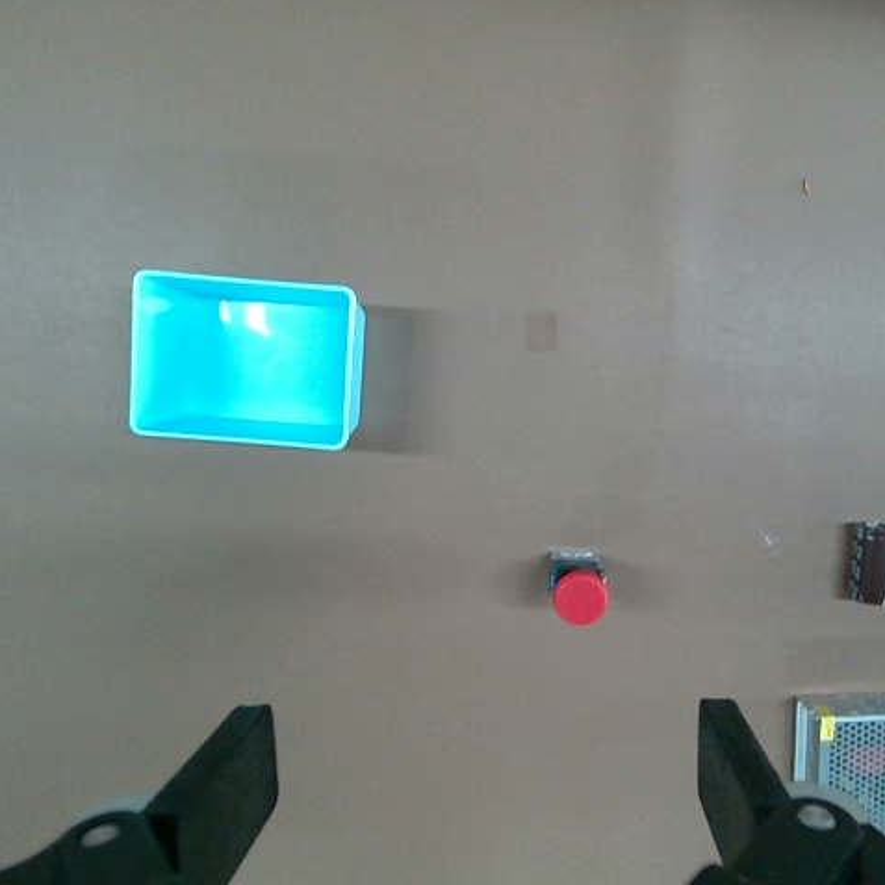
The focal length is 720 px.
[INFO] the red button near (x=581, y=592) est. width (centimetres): 3.9
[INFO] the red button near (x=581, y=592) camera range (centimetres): 50.2
